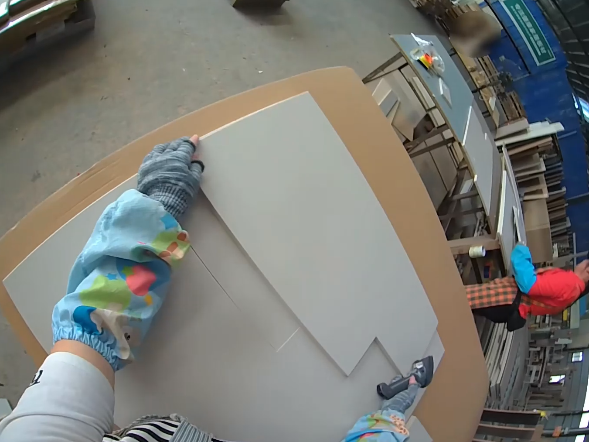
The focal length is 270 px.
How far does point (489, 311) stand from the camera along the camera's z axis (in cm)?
132.5

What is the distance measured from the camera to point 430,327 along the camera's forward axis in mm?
669

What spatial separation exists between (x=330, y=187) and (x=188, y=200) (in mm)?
285

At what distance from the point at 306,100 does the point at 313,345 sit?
0.508 meters

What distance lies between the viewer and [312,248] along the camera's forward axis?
1.588 feet

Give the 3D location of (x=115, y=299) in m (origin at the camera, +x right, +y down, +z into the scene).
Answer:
(-0.192, 0.084, 0.229)

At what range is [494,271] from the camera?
191.2 cm

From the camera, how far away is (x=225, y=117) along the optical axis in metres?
0.482

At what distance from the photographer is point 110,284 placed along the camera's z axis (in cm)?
23.0

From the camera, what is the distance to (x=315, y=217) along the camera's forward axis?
1.623 feet

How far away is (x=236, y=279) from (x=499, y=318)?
1727 millimetres

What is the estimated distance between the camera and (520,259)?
3.555ft

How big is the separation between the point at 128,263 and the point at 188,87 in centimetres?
136.8

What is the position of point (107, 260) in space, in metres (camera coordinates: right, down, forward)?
(-0.218, 0.046, 0.253)

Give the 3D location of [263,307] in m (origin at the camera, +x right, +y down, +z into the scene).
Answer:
(-0.051, 0.143, 0.423)

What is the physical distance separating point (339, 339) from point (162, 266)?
0.358 metres

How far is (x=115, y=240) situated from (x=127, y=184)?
0.131 m

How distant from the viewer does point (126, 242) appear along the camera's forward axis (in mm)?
251
